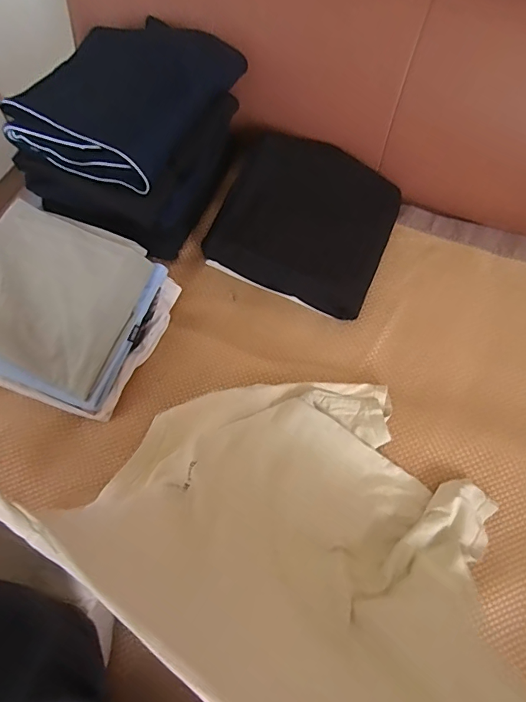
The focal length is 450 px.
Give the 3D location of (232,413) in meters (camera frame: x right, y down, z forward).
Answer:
(-0.040, 0.082, 0.582)

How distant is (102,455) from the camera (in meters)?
0.582

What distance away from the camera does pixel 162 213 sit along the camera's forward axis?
0.640m

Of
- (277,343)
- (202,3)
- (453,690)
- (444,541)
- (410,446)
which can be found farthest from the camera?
(202,3)

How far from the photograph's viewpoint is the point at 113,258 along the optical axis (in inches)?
23.21

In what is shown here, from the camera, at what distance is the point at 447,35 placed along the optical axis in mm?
631

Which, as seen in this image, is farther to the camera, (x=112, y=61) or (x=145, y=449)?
(x=112, y=61)

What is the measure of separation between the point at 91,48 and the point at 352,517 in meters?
0.775

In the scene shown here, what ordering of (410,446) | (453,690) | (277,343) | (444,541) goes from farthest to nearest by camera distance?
1. (277,343)
2. (410,446)
3. (444,541)
4. (453,690)

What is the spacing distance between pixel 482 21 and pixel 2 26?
104.1cm

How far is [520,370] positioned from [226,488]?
43.3cm

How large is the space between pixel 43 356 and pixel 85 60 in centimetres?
45.8

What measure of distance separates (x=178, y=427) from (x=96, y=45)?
0.598m

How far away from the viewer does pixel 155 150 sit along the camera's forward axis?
0.620 meters

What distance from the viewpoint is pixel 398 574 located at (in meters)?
0.491

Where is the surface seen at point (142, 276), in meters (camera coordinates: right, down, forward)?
(-0.161, -0.098, 0.600)

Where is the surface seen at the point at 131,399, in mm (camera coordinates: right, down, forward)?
(-183, 69, 624)

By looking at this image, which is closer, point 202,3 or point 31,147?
point 31,147

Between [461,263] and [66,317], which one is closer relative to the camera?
[66,317]

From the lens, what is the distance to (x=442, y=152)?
724 mm

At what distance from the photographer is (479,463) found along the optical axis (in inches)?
22.43

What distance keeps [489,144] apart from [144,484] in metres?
0.703

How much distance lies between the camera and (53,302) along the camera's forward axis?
0.589 metres
